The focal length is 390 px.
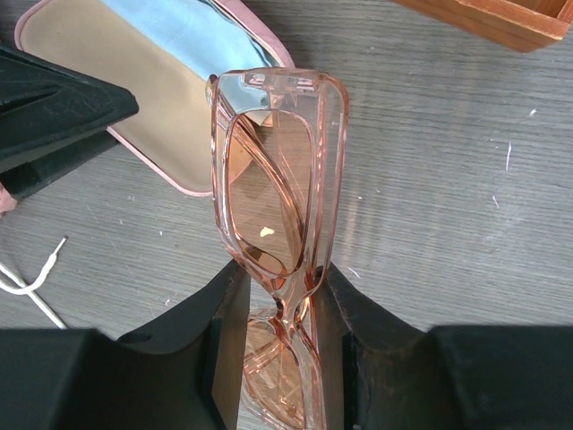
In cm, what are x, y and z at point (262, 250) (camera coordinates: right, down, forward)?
(-0.8, 1.2, 13.5)

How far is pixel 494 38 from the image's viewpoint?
0.643 ft

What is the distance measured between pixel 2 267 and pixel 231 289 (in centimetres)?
32.5

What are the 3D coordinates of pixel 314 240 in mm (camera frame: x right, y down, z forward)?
(10, 9, 131)

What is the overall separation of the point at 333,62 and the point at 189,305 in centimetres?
17.9

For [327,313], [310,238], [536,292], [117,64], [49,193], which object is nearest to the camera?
[327,313]

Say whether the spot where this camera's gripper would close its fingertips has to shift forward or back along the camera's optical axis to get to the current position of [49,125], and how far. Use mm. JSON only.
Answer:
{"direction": "forward", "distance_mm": 31}

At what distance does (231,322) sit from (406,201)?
0.563 feet

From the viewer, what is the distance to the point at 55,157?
0.762ft

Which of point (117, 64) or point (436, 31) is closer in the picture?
point (436, 31)

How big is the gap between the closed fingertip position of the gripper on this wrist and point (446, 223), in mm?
131

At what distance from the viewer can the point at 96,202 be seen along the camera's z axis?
297 mm

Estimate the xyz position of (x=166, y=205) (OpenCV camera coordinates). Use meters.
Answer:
(-0.087, -0.007, 0.282)

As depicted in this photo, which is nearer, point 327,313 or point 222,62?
point 327,313

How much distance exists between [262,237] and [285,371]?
0.174 ft

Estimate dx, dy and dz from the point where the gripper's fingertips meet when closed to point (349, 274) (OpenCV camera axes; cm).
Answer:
(4.5, 2.0, 11.0)

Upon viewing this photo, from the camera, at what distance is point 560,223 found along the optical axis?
8.52 inches

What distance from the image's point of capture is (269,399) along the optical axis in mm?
151

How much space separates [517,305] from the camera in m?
0.23

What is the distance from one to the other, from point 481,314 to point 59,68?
27.4cm

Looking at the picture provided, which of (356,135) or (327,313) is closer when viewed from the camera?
(327,313)

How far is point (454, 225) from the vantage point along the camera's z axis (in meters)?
0.23

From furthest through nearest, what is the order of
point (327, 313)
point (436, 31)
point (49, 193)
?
point (49, 193) → point (436, 31) → point (327, 313)

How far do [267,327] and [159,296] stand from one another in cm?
18.6

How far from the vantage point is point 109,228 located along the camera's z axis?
30.1 cm

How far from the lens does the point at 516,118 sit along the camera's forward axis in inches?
8.21

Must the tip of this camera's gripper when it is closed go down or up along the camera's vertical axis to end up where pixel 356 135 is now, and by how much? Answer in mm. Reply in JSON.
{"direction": "up", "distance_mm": 68}
